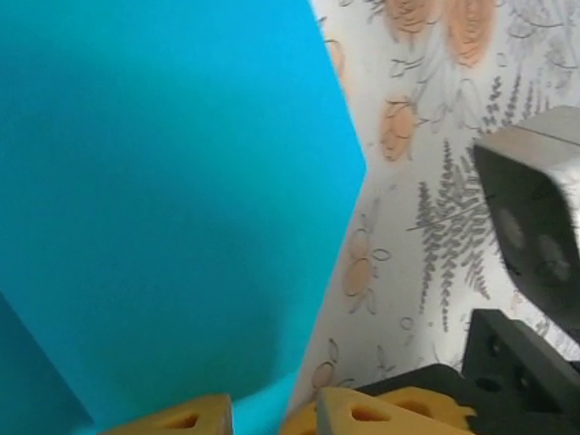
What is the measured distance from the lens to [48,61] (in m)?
0.076

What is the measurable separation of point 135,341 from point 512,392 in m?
0.098

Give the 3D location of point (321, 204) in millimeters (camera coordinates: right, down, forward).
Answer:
(8, -3, 133)

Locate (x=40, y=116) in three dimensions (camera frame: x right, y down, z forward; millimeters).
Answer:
(-37, -15, 77)

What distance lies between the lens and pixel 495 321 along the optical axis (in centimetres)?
16.0

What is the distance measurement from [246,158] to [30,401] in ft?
0.195

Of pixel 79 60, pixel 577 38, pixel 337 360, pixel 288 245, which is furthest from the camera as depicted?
pixel 577 38

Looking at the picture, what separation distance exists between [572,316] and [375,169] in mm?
62

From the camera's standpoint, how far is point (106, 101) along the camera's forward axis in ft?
0.276

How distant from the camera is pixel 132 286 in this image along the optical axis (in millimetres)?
93

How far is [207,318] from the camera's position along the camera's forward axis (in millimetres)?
108

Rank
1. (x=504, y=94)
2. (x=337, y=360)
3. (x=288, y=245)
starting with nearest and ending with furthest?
(x=288, y=245) < (x=337, y=360) < (x=504, y=94)

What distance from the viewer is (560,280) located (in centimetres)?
11.0

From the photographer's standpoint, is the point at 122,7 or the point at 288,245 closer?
the point at 122,7

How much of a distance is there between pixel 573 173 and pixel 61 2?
0.088 m

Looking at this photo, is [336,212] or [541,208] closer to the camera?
[541,208]

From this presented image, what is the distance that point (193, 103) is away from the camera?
98 millimetres

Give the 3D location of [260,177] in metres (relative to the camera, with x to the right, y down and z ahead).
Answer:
(-0.007, -0.009, 0.114)

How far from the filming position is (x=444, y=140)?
0.598ft

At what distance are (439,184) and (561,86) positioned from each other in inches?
5.14

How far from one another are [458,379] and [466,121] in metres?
0.095

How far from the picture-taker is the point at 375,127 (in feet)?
0.486

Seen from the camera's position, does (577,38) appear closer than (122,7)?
No
